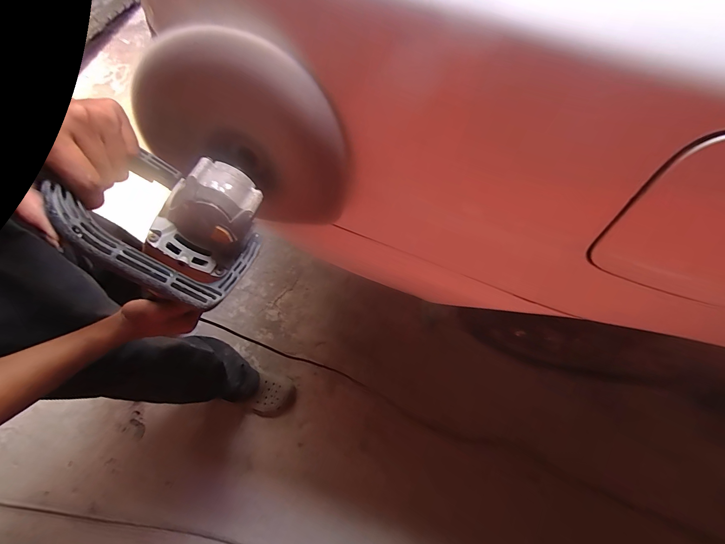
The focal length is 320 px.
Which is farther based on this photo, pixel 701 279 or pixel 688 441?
pixel 688 441

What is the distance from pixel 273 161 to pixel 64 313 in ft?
1.14

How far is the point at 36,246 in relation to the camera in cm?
43.8

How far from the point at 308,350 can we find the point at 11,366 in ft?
2.54

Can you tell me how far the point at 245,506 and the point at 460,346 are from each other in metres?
0.78

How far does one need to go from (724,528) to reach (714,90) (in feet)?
3.73

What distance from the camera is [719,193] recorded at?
32.3 centimetres

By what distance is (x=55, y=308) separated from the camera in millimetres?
411

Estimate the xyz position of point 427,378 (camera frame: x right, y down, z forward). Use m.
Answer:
(0.207, 0.337, 1.022)

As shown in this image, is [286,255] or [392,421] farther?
[286,255]

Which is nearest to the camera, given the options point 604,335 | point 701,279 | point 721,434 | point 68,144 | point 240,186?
point 68,144

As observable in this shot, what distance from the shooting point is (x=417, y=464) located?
0.93 metres

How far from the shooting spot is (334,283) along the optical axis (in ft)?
3.80

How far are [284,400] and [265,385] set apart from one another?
0.07 metres

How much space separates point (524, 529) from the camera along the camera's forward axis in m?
0.84

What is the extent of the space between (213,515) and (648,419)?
121.3cm

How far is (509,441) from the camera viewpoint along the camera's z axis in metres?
0.91

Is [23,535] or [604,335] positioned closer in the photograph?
[604,335]

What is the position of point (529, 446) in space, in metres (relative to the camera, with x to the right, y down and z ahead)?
(0.463, 0.484, 0.896)

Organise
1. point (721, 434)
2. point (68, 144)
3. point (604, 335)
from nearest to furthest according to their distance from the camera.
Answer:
point (68, 144)
point (604, 335)
point (721, 434)

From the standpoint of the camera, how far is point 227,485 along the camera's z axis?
928mm

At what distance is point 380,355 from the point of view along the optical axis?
1067mm

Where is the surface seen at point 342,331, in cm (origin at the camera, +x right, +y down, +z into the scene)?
(-7.0, 20.4, 111.0)
